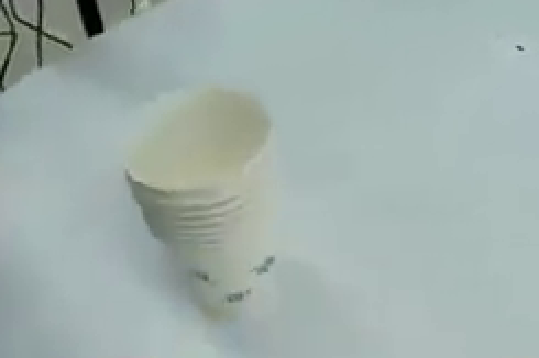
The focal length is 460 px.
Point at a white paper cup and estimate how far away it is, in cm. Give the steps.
Pixel: (201, 168)
Edges: (135, 198), (269, 198)
Size in the image = 269 − 135 = 134 px
Physical size ≈ 6.2 cm
Distance = focal length × physical size ÷ size in the image = 460 × 6.2 ÷ 134 = 21.3 cm
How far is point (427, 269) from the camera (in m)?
0.277
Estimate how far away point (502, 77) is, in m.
0.455
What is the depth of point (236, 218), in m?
0.202
